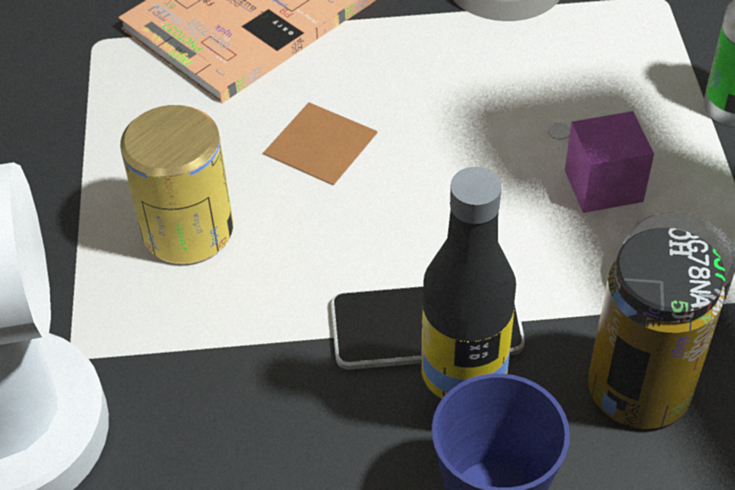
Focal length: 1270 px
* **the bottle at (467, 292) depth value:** 78.8 cm
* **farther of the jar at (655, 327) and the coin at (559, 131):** the coin
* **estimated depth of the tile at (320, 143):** 108.6 cm
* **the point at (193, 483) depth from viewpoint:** 88.5 cm
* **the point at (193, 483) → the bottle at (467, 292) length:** 24.8 cm
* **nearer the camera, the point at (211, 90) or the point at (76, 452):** the point at (76, 452)
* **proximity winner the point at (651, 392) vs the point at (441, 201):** the point at (651, 392)
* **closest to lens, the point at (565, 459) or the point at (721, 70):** the point at (565, 459)
